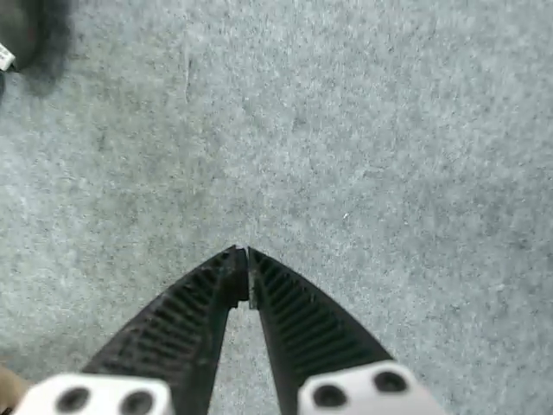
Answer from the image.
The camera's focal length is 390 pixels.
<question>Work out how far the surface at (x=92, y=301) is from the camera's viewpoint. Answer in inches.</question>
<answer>10.8</answer>
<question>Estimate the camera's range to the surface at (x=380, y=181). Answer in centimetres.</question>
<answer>25.1</answer>
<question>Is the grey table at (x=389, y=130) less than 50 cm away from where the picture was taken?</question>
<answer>Yes</answer>
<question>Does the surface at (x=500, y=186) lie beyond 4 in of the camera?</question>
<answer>Yes</answer>
